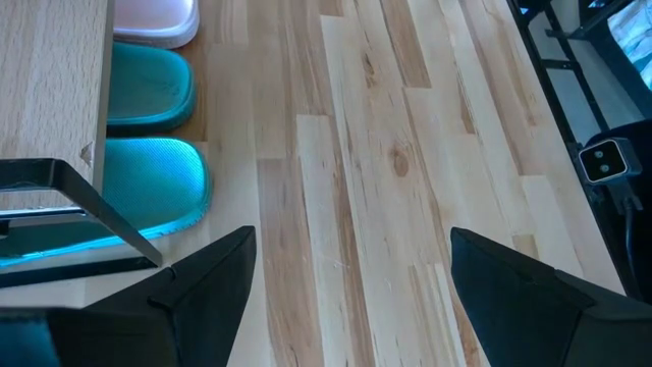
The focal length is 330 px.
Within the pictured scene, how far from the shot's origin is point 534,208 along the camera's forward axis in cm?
38.6

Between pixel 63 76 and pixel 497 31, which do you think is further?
pixel 497 31

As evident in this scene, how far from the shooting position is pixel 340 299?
11.48 inches

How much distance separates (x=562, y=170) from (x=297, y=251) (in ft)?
1.176

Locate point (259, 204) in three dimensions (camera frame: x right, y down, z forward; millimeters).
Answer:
(-63, 16, 302)

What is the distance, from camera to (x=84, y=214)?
5.36 inches

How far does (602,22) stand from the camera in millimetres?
2060

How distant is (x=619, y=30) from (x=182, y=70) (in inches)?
105.44

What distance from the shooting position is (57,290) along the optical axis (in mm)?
240

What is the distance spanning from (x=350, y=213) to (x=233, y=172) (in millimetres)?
118

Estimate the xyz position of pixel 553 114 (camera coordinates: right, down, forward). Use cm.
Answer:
(31.1, -9.9, 45.2)

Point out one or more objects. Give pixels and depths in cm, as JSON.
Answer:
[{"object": "green slides", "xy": [153, 178], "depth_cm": 26.3}]

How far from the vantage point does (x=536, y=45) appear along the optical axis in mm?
496

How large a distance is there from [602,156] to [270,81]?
0.403 m

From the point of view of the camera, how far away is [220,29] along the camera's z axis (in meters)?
0.358

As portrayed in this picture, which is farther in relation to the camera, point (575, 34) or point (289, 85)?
point (575, 34)

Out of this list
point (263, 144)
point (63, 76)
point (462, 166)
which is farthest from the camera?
point (462, 166)

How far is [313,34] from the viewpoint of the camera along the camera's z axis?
39.0cm
